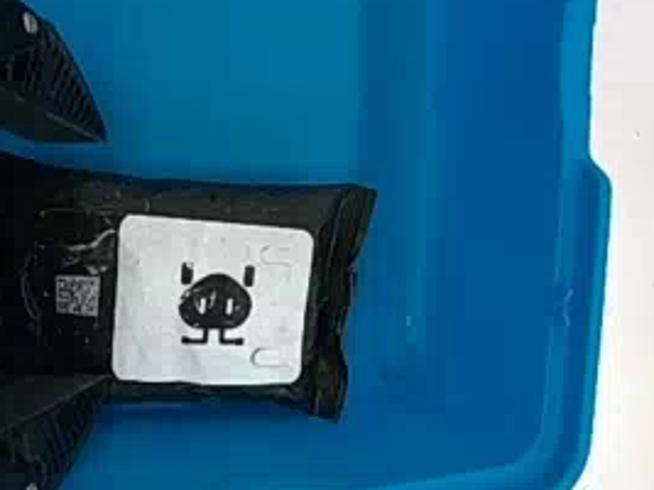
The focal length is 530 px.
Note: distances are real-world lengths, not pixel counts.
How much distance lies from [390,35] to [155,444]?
0.19m

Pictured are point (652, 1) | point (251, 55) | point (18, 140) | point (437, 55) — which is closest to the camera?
point (18, 140)

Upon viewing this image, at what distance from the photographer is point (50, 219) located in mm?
160

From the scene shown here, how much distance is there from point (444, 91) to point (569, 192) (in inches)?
2.87

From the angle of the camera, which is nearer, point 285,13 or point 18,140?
point 18,140

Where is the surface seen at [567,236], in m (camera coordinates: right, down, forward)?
(0.084, -0.003, 0.194)

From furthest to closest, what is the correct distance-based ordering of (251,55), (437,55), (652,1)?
1. (652,1)
2. (437,55)
3. (251,55)

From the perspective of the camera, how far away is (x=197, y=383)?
0.17m

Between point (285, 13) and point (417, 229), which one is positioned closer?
point (285, 13)

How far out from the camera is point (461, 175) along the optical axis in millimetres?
227

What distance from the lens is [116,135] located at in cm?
19.1

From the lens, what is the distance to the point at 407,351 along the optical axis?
0.24 meters

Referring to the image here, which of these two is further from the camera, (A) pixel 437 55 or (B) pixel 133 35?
(A) pixel 437 55

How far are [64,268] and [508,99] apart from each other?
17.0cm

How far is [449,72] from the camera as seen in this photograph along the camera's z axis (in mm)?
234

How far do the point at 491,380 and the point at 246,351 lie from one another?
10.0cm

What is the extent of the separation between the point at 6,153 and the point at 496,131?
177 millimetres

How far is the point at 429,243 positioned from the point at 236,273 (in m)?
0.10

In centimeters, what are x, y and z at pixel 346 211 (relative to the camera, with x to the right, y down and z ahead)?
(0.7, -1.2, 19.7)

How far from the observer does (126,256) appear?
0.539 feet

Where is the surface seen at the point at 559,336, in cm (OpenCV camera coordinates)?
(8.3, 3.3, 19.6)

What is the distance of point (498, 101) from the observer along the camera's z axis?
213 mm

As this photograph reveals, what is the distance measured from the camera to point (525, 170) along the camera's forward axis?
0.668ft
